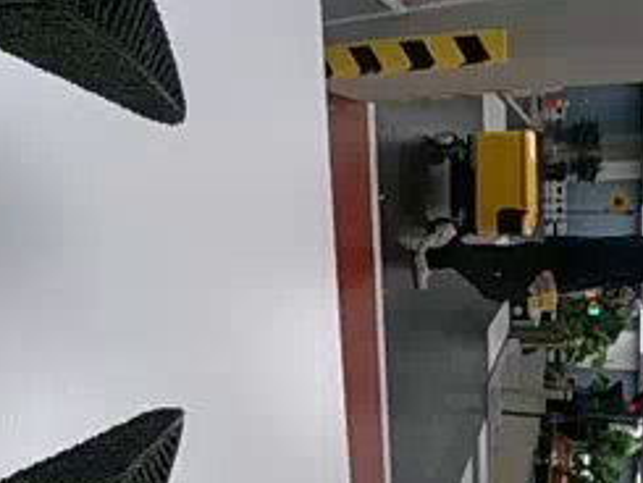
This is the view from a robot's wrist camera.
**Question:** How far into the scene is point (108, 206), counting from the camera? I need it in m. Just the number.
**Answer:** 0.318

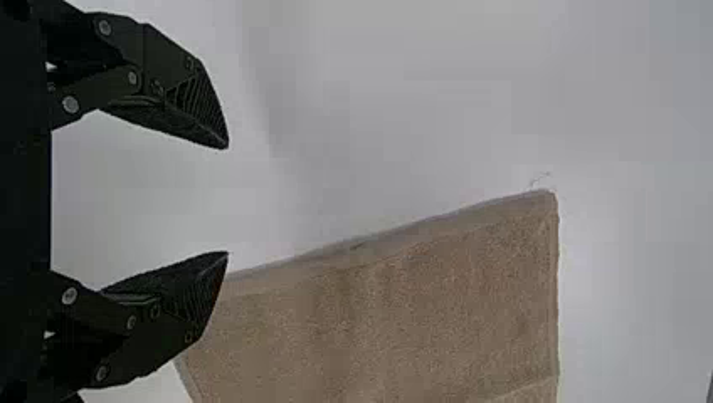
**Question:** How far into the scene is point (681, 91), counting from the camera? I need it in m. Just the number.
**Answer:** 0.286

